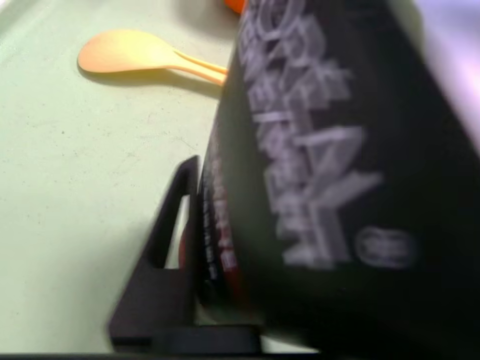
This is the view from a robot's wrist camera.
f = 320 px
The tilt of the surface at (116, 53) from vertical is 78°.
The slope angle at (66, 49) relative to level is 0°.
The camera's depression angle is 58°.
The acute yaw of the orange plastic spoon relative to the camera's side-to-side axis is 3°.
